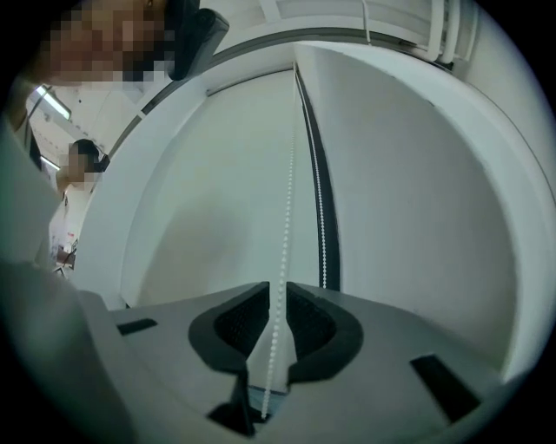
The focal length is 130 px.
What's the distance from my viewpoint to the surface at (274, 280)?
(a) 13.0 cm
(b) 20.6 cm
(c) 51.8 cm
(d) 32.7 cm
(b)
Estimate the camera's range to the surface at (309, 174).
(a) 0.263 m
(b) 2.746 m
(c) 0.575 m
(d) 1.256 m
(a)
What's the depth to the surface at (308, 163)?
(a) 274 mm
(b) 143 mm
(a)
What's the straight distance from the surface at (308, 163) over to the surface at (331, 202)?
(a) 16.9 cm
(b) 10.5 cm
(b)
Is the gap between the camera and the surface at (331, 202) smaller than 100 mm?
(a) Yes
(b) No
(b)
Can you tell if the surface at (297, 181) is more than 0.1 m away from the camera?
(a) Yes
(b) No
(a)
